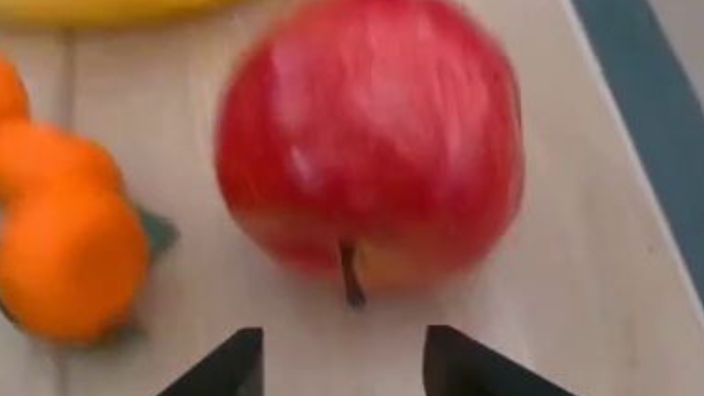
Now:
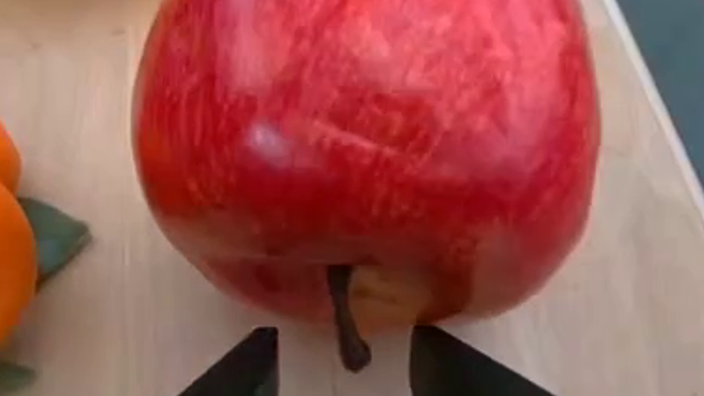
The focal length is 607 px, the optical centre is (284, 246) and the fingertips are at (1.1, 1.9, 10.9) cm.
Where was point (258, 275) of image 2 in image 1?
[301, 245]
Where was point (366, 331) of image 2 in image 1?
[365, 285]
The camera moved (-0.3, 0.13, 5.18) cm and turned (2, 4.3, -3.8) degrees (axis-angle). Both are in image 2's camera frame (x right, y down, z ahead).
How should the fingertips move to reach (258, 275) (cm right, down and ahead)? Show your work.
Same point in image 1: (301, 245)
Lens distortion: small
Without the rotation = (301, 245) rotated by (-2, -4.3, 3.8) degrees = (255, 266)
Disparity in y = 266 − 275 = -9 px, too small to triangulate
Estimated depth ≈ 10.1 cm
Right of the camera = (x − centre x) × depth / focal length = (258 − 284) × 10.1 / 607 = -0.4 cm
Down from the camera = (y − centre y) × depth / focal length = (275 − 246) × 10.1 / 607 = 0.5 cm
From the fingertips = (right, down, depth) − fingertips = (-0.4, 0.5, 10.1) − (1.1, 1.9, 10.9) = (-1.5, -1.4, -0.8) cm
Is that point where the fingertips would close? maybe
